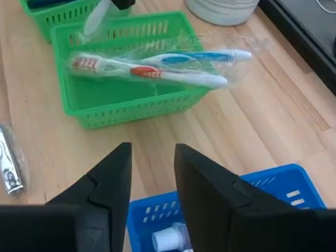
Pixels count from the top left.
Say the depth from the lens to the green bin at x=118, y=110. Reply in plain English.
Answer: The depth is 24.4 cm.
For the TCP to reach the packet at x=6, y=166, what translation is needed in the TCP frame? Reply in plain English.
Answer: Should be 12.9 cm to the left, 8.1 cm down and 11.3 cm forward.
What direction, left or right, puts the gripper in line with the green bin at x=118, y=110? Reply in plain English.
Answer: Left for the green bin at x=118, y=110.
